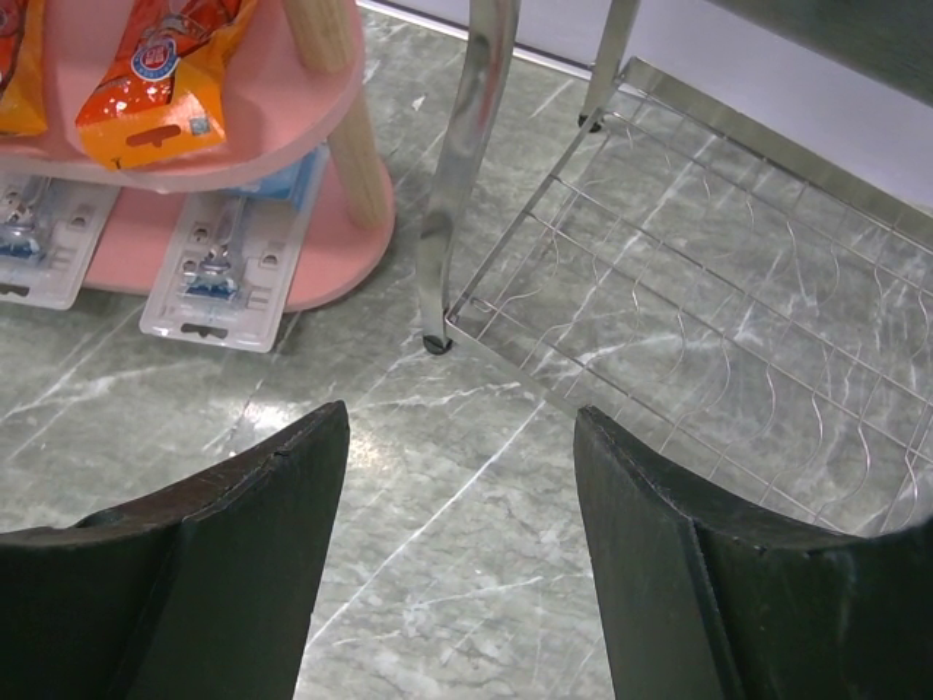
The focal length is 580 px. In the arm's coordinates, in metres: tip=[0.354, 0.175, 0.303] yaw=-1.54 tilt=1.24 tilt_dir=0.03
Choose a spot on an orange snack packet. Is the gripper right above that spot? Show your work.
Orange snack packet: at (153, 110)
Spot straight below the gripper: (466, 514)
Gap right in the image ≈ -0.148 m
Gap up in the image ≈ 0.163 m
Image right, in the arm's axes = (cos(yaw), sin(yaw)) = (cos(-1.54), sin(-1.54)) = (0.031, -1.000)
Image up, in the arm's axes = (-sin(yaw), cos(yaw)) = (1.000, 0.031)
Move = gap right × image right + gap up × image up = -0.148 × (0.031, -1.000) + 0.163 × (1.000, 0.031) = (0.158, 0.153) m
New position = tip + move = (0.354, 0.175) + (0.158, 0.153) = (0.512, 0.328) m
Distance to move = √(0.158² + 0.153²) = 0.220 m
Lined up (within 0.02 m)? 0.220 ≥ 0.02, so no
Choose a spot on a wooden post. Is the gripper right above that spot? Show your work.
Wooden post: at (328, 29)
Spot straight below the gripper: (466, 514)
Gap right in the image ≈ -0.071 m
Gap up in the image ≈ 0.215 m
Image right, in the arm's axes = (cos(yaw), sin(yaw)) = (cos(-1.54), sin(-1.54)) = (0.031, -1.000)
Image up, in the arm's axes = (-sin(yaw), cos(yaw)) = (1.000, 0.031)
Move = gap right × image right + gap up × image up = -0.071 × (0.031, -1.000) + 0.215 × (1.000, 0.031) = (0.213, 0.078) m
New position = tip + move = (0.354, 0.175) + (0.213, 0.078) = (0.567, 0.253) m
Distance to move = √(0.213² + 0.078²) = 0.227 m
Lined up (within 0.02 m)? 0.227 ≥ 0.02, so no
